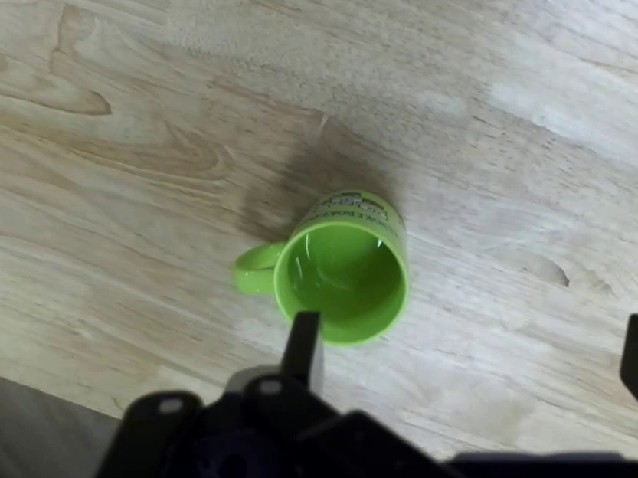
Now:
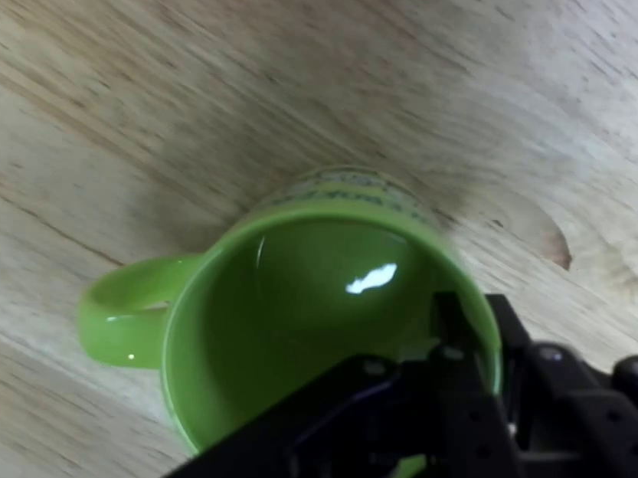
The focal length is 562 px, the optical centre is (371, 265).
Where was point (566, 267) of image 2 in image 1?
[566, 285]
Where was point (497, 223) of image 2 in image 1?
[524, 269]
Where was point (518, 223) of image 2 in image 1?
[536, 267]
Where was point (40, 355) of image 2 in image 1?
hidden
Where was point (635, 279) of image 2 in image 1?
[607, 286]
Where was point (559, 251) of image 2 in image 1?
[561, 278]
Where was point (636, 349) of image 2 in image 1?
[616, 322]
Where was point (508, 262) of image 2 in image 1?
[534, 287]
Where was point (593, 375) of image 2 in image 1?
on the gripper
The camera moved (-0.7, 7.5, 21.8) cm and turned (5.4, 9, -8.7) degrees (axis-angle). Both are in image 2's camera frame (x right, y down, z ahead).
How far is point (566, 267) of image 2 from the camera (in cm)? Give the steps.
Match in image 1: (566, 285)
Lens distortion: small
Corrected for the turn = (566, 285) rotated by (-5.4, -9, 8.7) degrees = (464, 358)
Parallax in x = 464 - 566 = -102 px
Pixels from centre = 464 - 371 = 93 px
Depth = (focal length · move right - pixels from centre · move ahead) / parallax = (562 · (-0.7) - 93 · 21.8) / (-102) = (-393.4 - 2027.4) / (-102) = -2420.8 / (-102) = 23.7 cm
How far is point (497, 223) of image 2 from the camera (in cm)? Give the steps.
Match in image 1: (524, 269)
Lens distortion: small
Corrected for the turn = (524, 269) rotated by (-5.4, -9, 8.7) degrees = (427, 337)
Parallax in y = 337 - 223 = 114 px
Pixels from centre = 337 - 265 = 72 px
Depth = (focal length · move down - pixels from centre · move ahead) / parallax = (562 · 7.5 - 72 · 21.8) / 114 = (4215 - 1569.6) / 114 = 2645.4 / 114 = 23.2 cm
